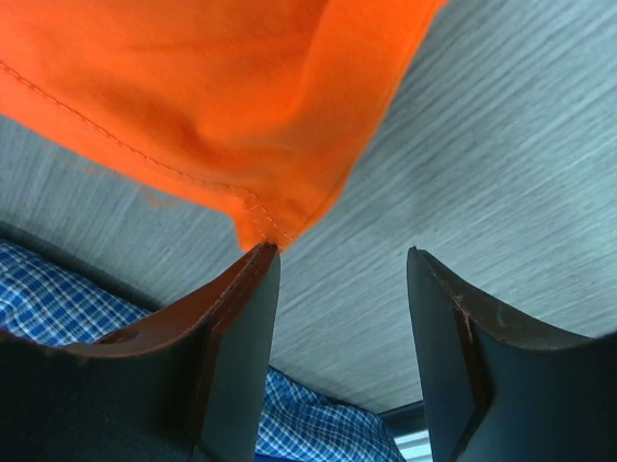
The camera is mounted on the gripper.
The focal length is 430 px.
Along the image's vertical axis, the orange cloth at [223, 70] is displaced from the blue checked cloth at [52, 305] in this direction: up.
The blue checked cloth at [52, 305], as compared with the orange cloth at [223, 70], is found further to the left in the image.
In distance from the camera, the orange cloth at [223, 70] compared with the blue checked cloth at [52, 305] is closer.
